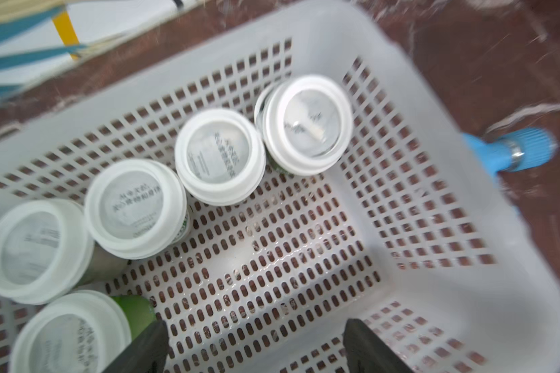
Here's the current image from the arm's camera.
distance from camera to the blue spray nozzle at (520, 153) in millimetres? The depth is 220mm.
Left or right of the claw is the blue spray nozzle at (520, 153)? Right, that's it.
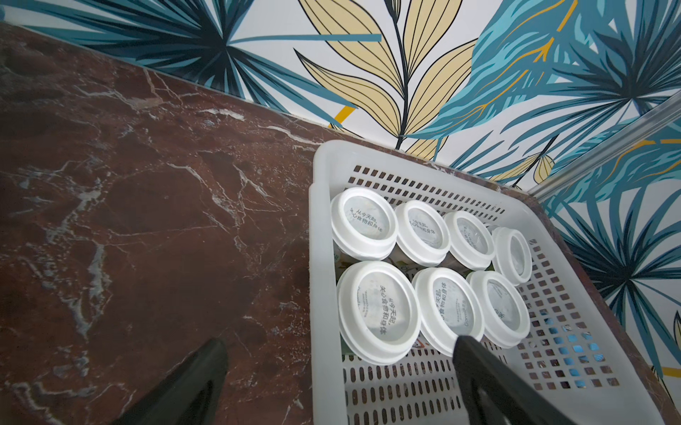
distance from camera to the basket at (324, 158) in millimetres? The depth is 209mm.
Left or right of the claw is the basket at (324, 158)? Left, that's it.
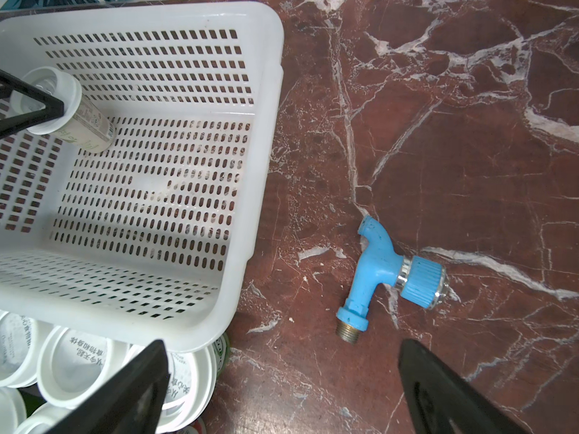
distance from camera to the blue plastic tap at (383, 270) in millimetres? The depth is 218mm.
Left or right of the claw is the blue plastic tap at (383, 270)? Right, that's it.
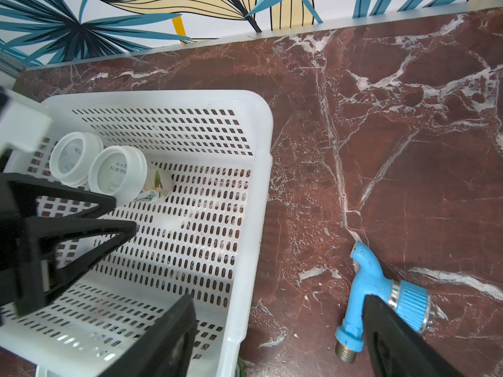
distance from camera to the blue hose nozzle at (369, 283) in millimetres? The depth is 218mm.
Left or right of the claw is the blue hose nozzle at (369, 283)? Right, that's it.
